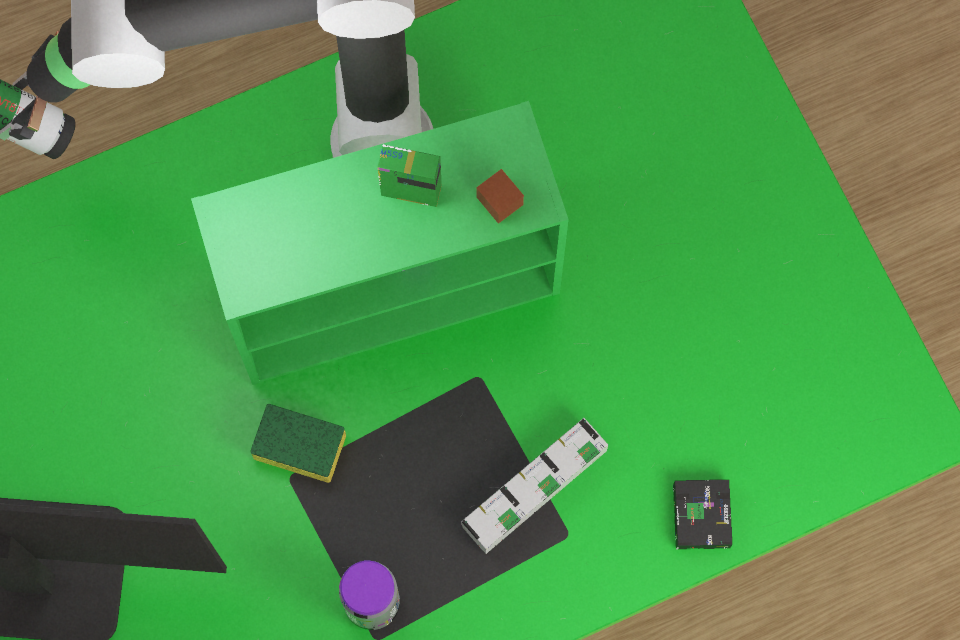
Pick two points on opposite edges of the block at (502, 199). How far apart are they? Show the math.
Real size ≈ 4.7 cm
Edges: (486, 180), (512, 211)
Size in the image = sqrt((512 - 486)^2 + (211 - 180)^2) = 40 px
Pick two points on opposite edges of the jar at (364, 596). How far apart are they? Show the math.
Real size ≈ 6.7 cm
Edges: (342, 602), (397, 588)
Size in the image = sqrt((397 - 342)^2 + (602 - 588)^2) = 57 px
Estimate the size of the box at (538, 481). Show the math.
Real size ≈ 20.2 cm
Edges: (472, 538), (596, 433)
Size in the image = sqrt((596 - 472)^2 + (538 - 433)^2) = 162 px
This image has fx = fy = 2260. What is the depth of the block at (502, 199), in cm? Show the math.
Depth = focal length * real size / size in the image = 2260 * 4.7 / 40 = 265.6 cm
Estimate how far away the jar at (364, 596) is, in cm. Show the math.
Depth = focal length * real size / size in the image = 2260 * 6.7 / 57 = 265.6 cm
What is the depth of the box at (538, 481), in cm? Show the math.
Depth = focal length * real size / size in the image = 2260 * 20.2 / 162 = 281.8 cm
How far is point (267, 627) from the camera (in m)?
2.772
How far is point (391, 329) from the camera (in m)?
2.863
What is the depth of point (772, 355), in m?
2.864
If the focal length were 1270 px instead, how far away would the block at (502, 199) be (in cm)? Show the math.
Depth = focal length * real size / size in the image = 1270 * 4.7 / 40 = 149.2 cm
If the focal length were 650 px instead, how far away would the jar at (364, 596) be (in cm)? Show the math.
Depth = focal length * real size / size in the image = 650 * 6.7 / 57 = 76.4 cm
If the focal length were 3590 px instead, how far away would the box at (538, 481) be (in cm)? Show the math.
Depth = focal length * real size / size in the image = 3590 * 20.2 / 162 = 447.6 cm
